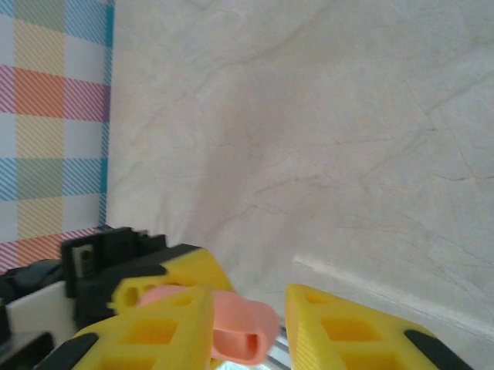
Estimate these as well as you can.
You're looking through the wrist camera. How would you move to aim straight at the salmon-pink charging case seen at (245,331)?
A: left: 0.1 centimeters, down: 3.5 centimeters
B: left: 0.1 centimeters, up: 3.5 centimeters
A
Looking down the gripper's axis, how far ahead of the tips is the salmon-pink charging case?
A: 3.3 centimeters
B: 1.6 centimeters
B
